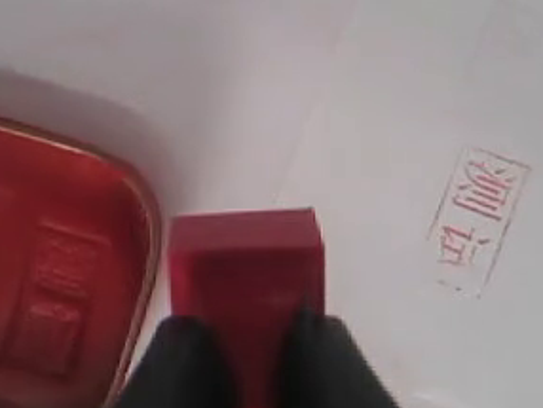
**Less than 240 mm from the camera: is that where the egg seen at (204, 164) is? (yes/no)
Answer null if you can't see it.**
null

